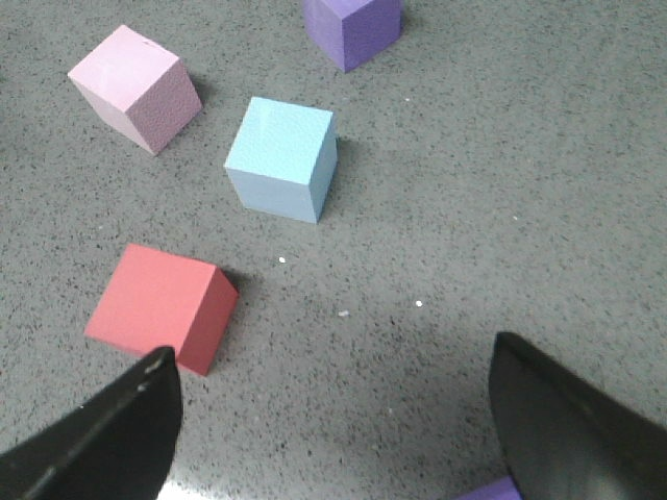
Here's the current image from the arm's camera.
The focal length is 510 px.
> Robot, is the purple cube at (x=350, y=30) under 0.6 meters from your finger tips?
Yes.
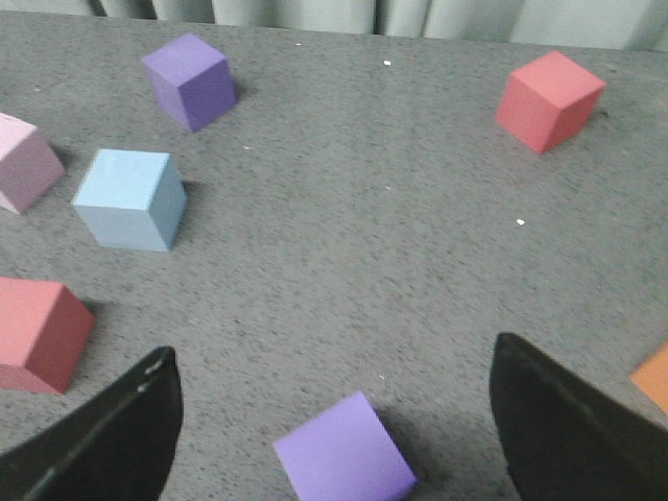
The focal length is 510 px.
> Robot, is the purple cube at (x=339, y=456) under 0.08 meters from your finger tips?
No.
